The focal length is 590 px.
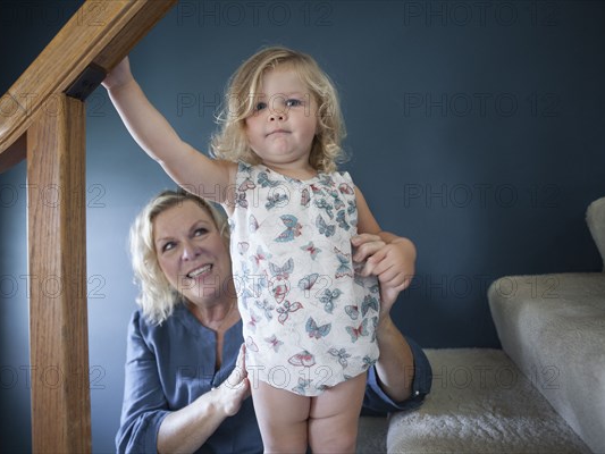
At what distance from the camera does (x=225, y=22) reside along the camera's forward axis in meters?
1.85

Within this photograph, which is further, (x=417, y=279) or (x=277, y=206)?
(x=417, y=279)

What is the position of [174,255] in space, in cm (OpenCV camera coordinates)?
(-34, 8, 157)

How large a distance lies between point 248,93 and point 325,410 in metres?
0.59

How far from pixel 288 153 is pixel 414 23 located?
938 millimetres

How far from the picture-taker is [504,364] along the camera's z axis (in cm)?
165

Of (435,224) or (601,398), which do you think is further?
(435,224)

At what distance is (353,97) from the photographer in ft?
5.92

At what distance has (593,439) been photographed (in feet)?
3.66

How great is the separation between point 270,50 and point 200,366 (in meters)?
0.84

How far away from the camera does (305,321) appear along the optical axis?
102cm

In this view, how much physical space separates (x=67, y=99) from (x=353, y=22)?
4.43 feet

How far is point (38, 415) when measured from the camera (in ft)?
1.99

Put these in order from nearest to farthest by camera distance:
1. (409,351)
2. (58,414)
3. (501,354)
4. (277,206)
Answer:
(58,414) → (277,206) → (409,351) → (501,354)

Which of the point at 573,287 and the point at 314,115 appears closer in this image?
the point at 314,115

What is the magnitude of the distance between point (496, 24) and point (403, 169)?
516mm

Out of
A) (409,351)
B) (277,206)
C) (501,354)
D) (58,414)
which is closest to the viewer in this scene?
(58,414)

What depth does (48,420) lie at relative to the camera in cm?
60

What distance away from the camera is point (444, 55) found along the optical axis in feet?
5.89

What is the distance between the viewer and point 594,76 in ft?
5.85

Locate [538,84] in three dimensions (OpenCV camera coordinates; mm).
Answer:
(714, -431, 1795)

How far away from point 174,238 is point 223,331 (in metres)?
0.28

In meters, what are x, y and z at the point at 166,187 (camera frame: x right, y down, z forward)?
(-0.44, -0.13, 1.90)
